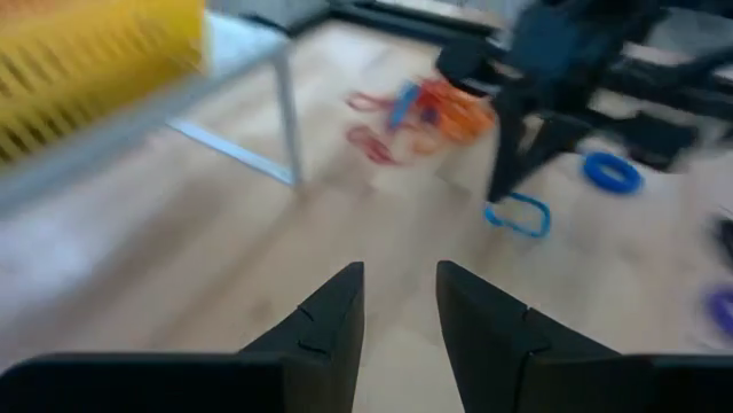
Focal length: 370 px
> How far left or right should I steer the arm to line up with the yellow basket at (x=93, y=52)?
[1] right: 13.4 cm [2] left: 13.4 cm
2
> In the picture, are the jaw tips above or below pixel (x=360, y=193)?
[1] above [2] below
2
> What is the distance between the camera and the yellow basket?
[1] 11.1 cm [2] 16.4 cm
2
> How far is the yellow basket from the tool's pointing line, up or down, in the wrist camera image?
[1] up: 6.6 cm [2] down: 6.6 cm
1
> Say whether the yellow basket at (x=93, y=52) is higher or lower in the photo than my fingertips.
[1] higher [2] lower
1
